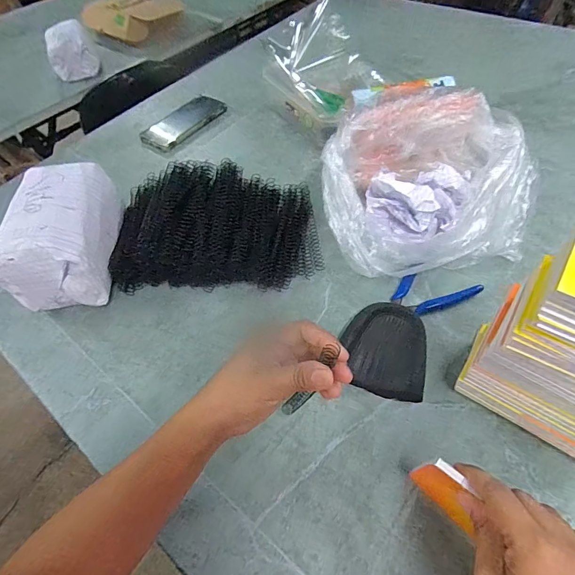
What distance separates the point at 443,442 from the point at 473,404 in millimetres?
52

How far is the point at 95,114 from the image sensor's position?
3.349ft

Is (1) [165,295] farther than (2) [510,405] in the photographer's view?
Yes

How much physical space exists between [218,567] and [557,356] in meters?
0.325

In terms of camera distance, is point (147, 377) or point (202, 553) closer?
point (202, 553)

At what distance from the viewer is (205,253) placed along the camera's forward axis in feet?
1.633

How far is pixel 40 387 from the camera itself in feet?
1.410

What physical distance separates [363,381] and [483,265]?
9.04 inches

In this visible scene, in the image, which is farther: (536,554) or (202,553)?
(202,553)

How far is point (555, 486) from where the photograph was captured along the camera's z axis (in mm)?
329

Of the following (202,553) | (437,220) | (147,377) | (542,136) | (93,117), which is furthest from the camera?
(93,117)

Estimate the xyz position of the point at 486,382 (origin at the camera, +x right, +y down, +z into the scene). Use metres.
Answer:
(0.186, 0.089, 0.344)

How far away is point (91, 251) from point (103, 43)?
4.431 ft

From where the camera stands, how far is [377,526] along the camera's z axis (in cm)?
32.6

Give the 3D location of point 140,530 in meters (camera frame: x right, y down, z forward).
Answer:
(-0.114, 0.188, 0.284)

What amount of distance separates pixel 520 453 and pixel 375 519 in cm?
15.1

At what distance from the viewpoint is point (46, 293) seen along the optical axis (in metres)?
0.461

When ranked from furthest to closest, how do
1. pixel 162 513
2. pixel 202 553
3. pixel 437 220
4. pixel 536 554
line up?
pixel 437 220 → pixel 202 553 → pixel 162 513 → pixel 536 554

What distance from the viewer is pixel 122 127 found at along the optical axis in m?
0.762

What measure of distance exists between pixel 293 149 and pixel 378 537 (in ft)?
1.910

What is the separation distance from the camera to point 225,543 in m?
0.330

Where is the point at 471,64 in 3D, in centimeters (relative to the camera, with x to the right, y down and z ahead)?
(40.6, -49.2, 80.9)

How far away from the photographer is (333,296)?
0.470 metres
